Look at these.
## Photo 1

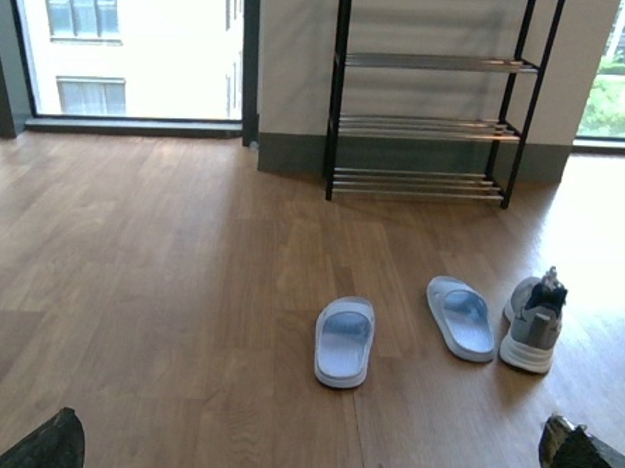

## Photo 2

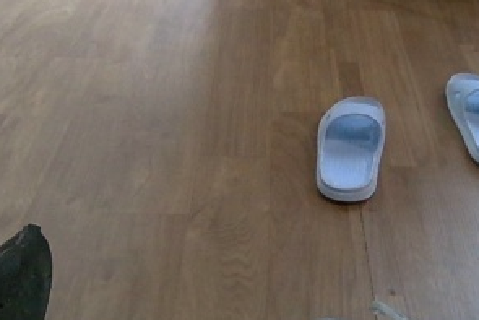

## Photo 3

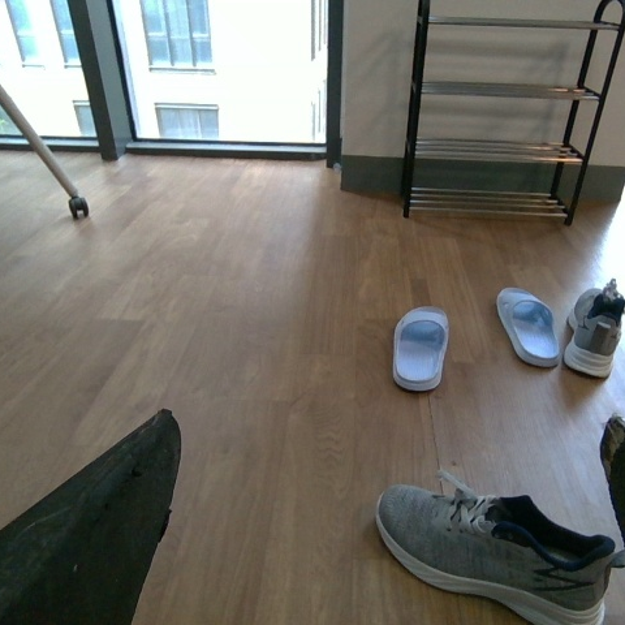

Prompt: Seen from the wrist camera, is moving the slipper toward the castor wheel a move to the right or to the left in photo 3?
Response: left

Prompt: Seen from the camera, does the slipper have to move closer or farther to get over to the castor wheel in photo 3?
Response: farther

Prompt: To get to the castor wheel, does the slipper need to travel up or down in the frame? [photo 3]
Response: up

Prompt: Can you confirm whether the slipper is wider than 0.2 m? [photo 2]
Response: no

